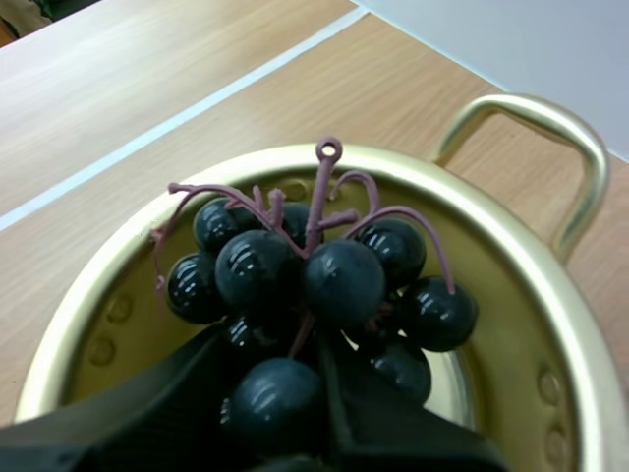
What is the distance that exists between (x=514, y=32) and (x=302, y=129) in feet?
0.503

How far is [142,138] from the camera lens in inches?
10.06

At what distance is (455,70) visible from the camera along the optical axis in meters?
0.242

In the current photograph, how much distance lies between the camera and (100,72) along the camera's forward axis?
29.9 centimetres

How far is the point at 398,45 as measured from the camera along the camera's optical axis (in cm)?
26.2

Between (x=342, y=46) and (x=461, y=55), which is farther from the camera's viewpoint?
(x=342, y=46)

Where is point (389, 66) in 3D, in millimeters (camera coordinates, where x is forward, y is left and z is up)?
(252, -48, 116)

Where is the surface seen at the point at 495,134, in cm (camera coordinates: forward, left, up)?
(21.2, -10.0, 5.9)

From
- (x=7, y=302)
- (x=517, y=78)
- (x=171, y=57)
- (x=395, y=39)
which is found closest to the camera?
(x=7, y=302)

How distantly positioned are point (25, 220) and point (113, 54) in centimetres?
15.9

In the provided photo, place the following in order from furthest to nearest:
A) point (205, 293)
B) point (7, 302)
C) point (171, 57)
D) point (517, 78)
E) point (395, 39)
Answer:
point (171, 57) > point (395, 39) > point (517, 78) > point (7, 302) > point (205, 293)

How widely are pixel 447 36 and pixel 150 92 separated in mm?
213

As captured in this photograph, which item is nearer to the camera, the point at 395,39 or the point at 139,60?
the point at 395,39

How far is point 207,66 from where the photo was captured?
0.929ft

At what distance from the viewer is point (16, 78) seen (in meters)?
0.312

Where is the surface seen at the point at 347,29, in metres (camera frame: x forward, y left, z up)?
(0.280, -0.023, 0.156)

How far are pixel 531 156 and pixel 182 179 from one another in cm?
20.0

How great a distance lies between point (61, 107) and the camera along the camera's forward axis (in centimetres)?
28.5

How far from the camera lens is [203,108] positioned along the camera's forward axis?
26.0 cm

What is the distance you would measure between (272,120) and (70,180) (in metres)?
0.138

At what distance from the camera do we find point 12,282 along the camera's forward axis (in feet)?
0.703

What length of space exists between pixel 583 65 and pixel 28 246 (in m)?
0.350

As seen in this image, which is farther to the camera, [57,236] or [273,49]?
[273,49]
